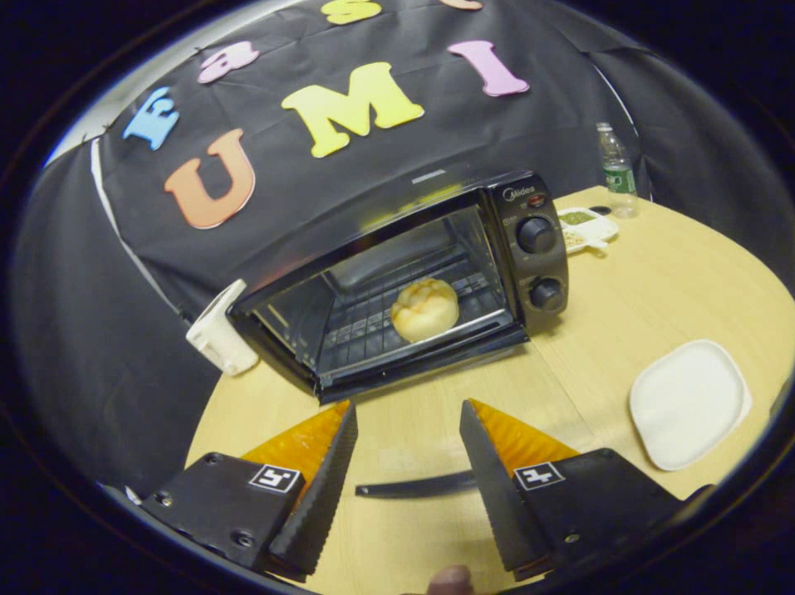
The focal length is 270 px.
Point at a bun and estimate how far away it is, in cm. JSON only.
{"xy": [424, 309], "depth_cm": 32.8}
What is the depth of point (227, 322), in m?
0.468
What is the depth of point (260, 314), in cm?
27.7
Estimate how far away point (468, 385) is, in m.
0.282
